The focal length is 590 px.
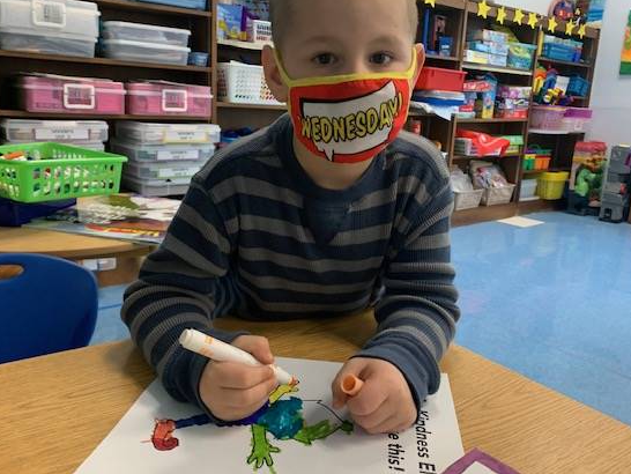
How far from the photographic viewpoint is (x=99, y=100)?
251cm

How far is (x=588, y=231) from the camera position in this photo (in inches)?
167

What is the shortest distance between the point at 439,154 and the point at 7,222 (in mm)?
1060

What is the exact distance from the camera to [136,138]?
265 centimetres

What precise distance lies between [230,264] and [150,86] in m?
2.01

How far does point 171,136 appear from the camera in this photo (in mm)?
2694

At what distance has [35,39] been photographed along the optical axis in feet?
7.64

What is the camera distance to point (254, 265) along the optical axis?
33.1 inches

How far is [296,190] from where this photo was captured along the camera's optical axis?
812mm

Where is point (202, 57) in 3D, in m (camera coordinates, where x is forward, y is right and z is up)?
(2.79, -0.53, 0.85)

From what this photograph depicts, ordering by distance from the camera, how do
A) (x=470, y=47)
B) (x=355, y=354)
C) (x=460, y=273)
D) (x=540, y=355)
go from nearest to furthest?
(x=355, y=354) → (x=540, y=355) → (x=460, y=273) → (x=470, y=47)

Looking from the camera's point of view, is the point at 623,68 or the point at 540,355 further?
the point at 623,68

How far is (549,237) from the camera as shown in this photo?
3987 mm

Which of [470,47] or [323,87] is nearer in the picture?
[323,87]

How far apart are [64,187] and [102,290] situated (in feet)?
3.84

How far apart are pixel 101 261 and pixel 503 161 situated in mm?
3470

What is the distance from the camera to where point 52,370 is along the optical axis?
2.19 feet

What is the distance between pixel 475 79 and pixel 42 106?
301 cm

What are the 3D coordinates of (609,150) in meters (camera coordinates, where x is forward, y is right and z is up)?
(4.97, 2.51, 0.73)

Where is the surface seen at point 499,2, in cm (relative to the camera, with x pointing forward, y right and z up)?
(450, 142, 180)

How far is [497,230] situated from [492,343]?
2.04 meters

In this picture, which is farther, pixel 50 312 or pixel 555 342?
pixel 555 342

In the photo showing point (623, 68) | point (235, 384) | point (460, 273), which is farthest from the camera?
point (623, 68)
